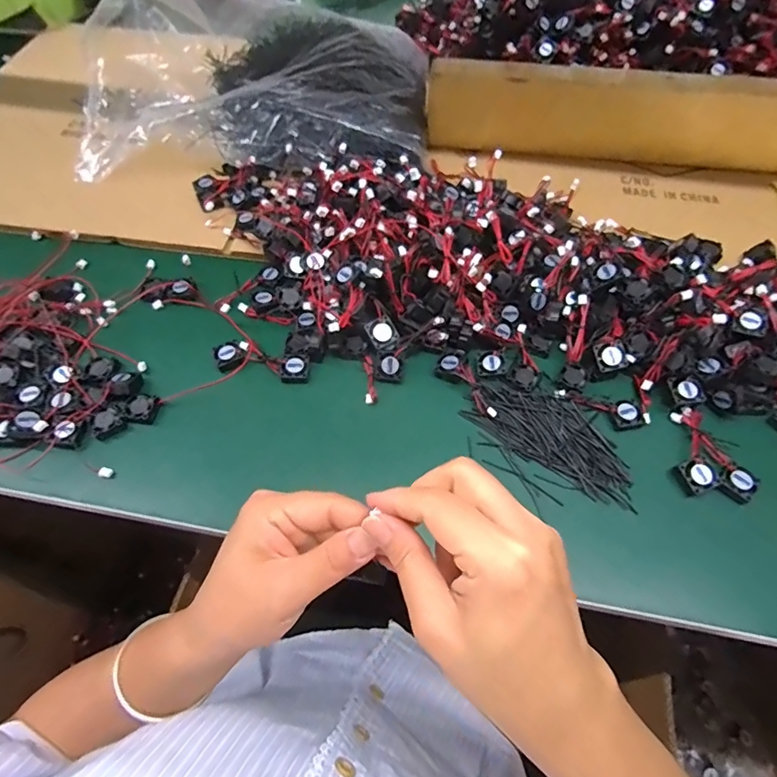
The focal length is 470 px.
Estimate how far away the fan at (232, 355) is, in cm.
44.7
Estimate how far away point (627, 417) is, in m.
0.41
